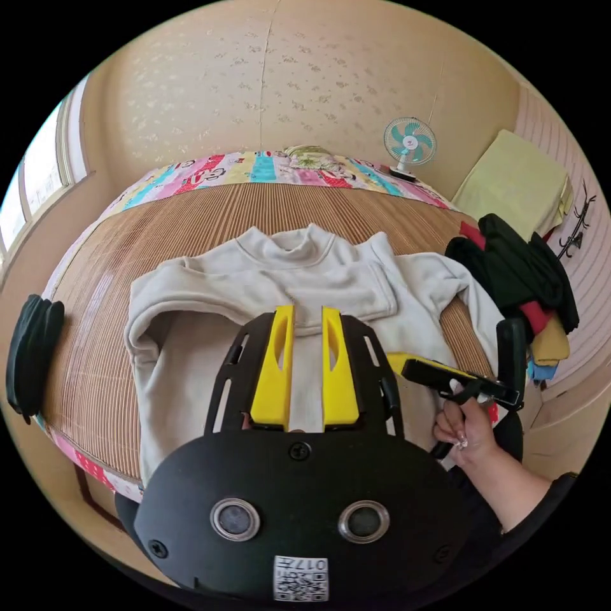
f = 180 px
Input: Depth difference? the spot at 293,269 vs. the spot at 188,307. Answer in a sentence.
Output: That's about 11.6 centimetres.
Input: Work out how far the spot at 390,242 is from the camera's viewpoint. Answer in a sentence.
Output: It's roughly 42.2 centimetres from the lens.
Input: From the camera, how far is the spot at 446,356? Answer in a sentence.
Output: It's roughly 21.7 centimetres from the lens.
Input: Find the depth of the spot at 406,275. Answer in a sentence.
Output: I'd estimate 33.0 centimetres.
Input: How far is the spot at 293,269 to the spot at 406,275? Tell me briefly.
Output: About 22.7 centimetres, straight-line.
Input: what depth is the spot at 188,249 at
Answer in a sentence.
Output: I'd estimate 33.3 centimetres.
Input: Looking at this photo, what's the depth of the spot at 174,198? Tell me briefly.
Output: Depth: 49.5 centimetres.
